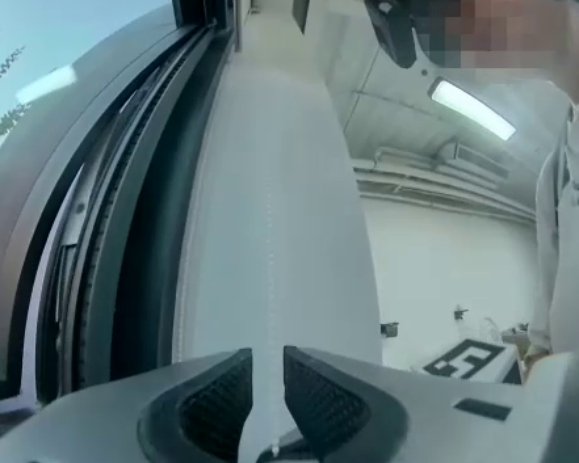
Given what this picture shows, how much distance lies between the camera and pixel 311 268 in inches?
8.56

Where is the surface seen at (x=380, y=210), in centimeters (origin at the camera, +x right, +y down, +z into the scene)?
(102.2, -24.8, 218.9)

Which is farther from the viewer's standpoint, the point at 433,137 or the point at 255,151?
the point at 433,137

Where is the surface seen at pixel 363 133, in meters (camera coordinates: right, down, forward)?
(0.740, -0.984, 1.878)

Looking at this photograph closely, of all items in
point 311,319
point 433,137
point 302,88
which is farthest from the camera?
point 433,137

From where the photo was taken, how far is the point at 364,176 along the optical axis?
193.8cm

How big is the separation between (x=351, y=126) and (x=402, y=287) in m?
1.64

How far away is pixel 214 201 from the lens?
0.23 meters

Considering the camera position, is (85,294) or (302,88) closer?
(85,294)

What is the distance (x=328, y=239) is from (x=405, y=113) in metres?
2.07

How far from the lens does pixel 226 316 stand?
0.598ft

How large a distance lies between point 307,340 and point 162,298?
149mm

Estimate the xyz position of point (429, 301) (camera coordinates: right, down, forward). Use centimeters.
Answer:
(150.2, 69.0, 182.4)

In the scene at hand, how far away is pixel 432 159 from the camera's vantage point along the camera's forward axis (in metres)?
2.04

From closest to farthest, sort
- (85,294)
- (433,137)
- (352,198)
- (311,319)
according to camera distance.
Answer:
(85,294)
(311,319)
(352,198)
(433,137)

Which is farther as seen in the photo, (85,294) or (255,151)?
(255,151)

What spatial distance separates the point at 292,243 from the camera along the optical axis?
0.743 ft

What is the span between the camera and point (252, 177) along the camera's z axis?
25.7 centimetres

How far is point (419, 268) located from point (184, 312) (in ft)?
7.76

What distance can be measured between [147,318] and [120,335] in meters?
0.03

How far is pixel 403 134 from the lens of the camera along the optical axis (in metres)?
1.85

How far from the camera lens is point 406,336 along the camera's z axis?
1.63m
